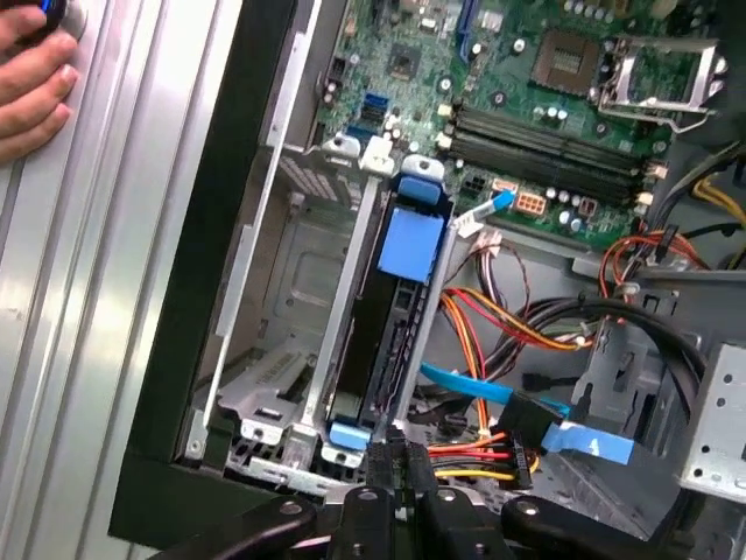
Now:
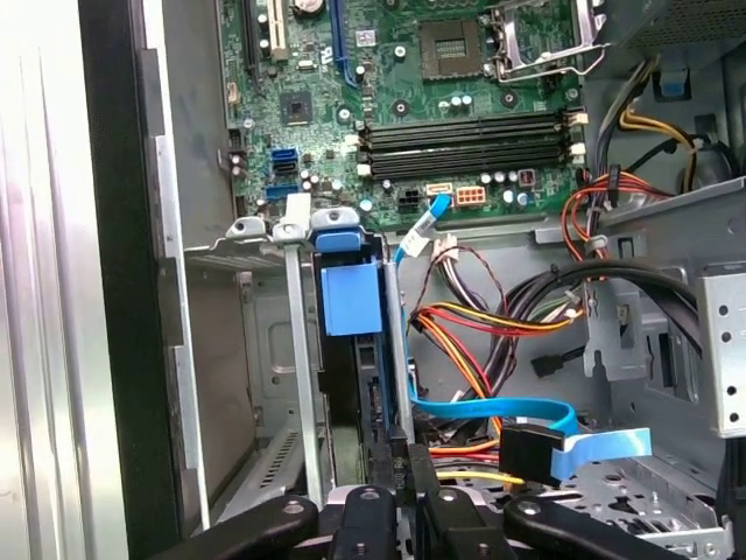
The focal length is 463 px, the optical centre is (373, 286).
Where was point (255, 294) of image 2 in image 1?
[300, 218]
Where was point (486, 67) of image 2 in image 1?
[592, 91]
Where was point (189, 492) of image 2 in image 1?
[210, 355]
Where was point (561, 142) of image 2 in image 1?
[631, 187]
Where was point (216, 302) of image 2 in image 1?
[269, 209]
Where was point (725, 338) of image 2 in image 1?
[719, 403]
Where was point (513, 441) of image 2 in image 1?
[518, 406]
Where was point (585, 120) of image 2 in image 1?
[662, 175]
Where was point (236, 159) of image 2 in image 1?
[331, 87]
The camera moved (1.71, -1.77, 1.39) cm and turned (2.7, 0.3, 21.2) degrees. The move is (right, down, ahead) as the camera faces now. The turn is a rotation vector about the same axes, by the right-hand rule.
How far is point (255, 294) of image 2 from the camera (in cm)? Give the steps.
Match in image 1: (300, 218)
Lens distortion: small
Without the rotation = (300, 218) rotated by (-2.7, -0.3, -21.2) degrees = (282, 271)
Shift in x = 282 - 255 = 27 px
Pixels from centre = 282 - 373 = -91 px
Depth = (focal length * move right - pixels from centre * move ahead) / shift = (463 * 1.71 - (-91) * 1.39) / 27 = (791.73 - (-126.49)) / 27 = 918.22 / 27 = 34.0 cm
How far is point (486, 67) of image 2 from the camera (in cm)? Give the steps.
Match in image 1: (592, 91)
Lens distortion: small
Without the rotation = (592, 91) rotated by (-2.7, -0.3, -21.2) degrees = (505, 53)
Shift in x = 505 - 486 = 19 px
Pixels from centre = 505 - 373 = 132 px
Depth = (focal length * move right - pixels from centre * move ahead) / shift = (463 * 1.71 - 132 * 1.39) / 19 = (791.73 - 183.48) / 19 = 608.25 / 19 = 32.0 cm
